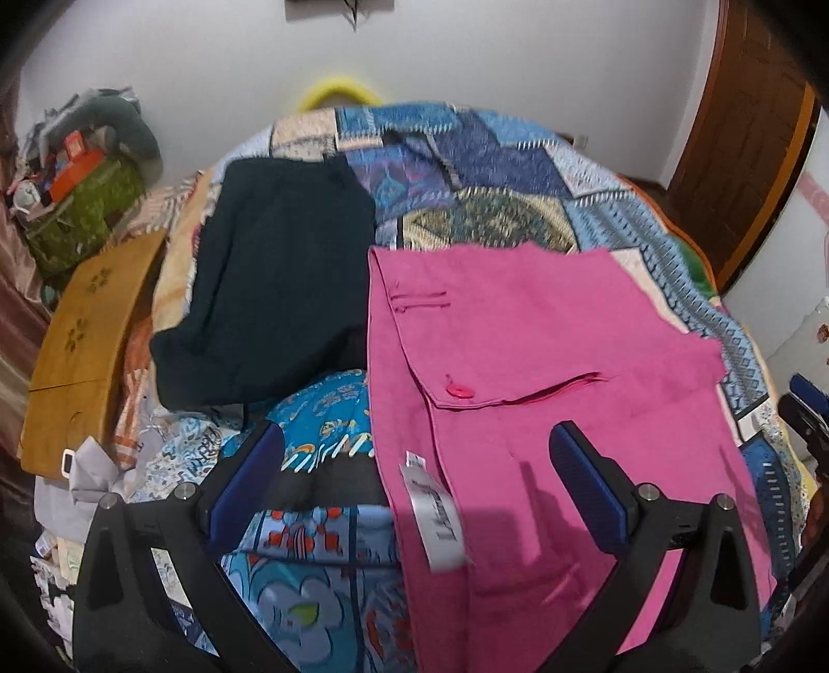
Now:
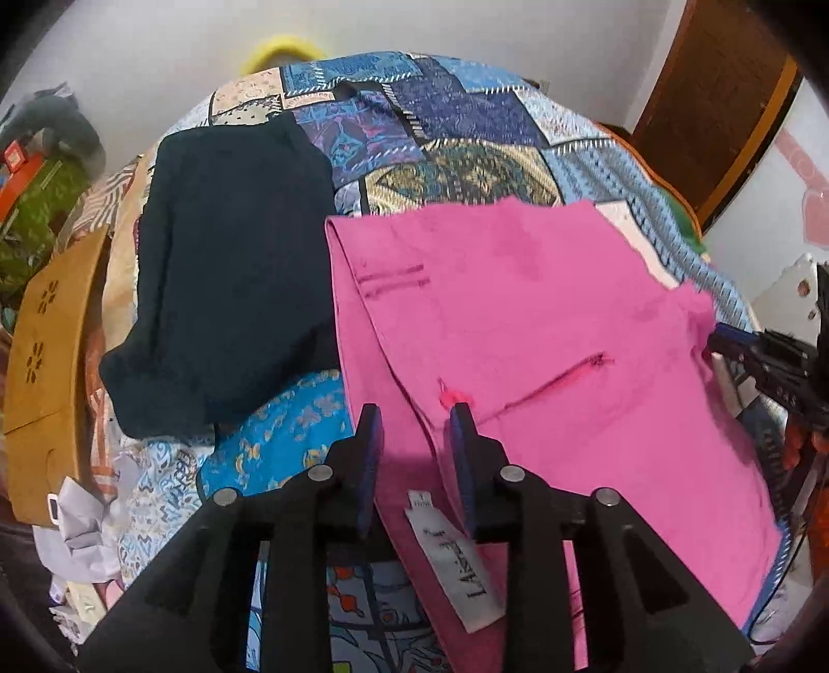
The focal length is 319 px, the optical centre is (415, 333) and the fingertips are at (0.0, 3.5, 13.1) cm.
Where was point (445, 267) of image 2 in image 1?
[465, 296]
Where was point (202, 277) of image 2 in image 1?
[255, 284]
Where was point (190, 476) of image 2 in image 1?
[213, 452]
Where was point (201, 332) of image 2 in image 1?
[248, 328]
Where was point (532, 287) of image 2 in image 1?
[540, 317]
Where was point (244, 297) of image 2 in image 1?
[290, 303]
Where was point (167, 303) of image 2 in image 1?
[220, 301]
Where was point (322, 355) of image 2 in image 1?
[349, 355]
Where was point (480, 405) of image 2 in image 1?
[479, 397]
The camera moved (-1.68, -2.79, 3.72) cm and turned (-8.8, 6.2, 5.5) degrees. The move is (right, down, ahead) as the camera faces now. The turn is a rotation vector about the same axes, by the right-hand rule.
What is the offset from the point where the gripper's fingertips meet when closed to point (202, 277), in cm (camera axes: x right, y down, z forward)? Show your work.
Match in image 1: (255, 284)
Lens distortion: too large to triangulate
Depth by eye ~ 21.6 cm
Right of the camera ~ -17.5 cm
Down from the camera ~ -4.6 cm
Offset = (right, down, depth) - fingertips = (-17.5, -4.6, 21.6) - (0.0, 3.5, 13.1) = (-17.5, -8.1, 8.5) cm
Would closing now pinch that exact spot? no
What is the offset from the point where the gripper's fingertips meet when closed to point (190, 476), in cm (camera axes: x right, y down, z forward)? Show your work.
Match in image 1: (213, 452)
Lens distortion: too large to triangulate
Depth by eye ~ 20.6 cm
Right of the camera ~ -19.7 cm
Down from the camera ~ 12.5 cm
Offset = (right, down, depth) - fingertips = (-19.7, 12.5, 20.6) - (0.0, 3.5, 13.1) = (-19.7, 9.0, 7.5) cm
Would closing now pinch that exact spot? no
